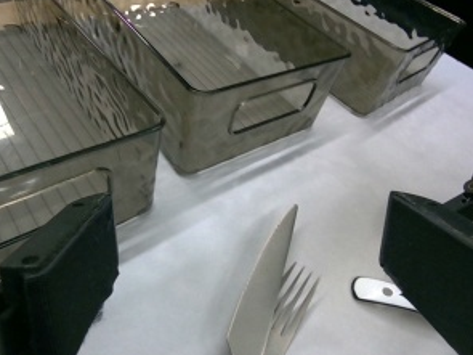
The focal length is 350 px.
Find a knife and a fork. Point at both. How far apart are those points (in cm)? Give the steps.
Knife: at (252, 318), depth ≈ 18.4 cm
Fork: at (289, 310), depth ≈ 21.0 cm
Difference across the image ≈ 2.5 cm
Depth difference = 21.0 - 18.4 = 2.6 cm
Distance = sqrt(difference across the image^2 + depth difference^2) = sqrt(2.5^2 + 2.6^2) = 3.6 cm
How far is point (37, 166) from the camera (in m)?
0.15
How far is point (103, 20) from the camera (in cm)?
27.0
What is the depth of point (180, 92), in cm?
21.4
